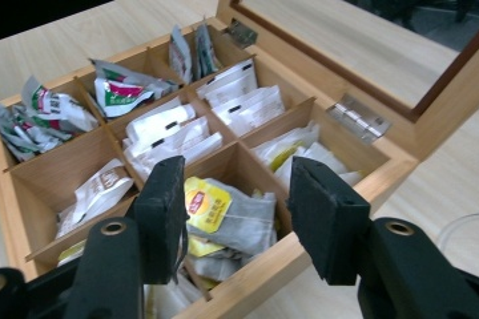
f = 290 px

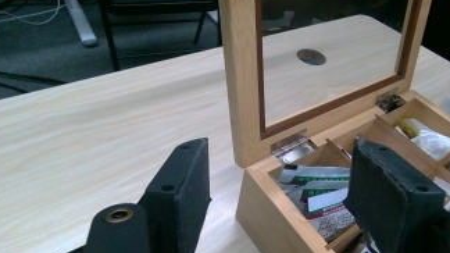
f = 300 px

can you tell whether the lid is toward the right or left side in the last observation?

right

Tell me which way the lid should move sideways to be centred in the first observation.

left

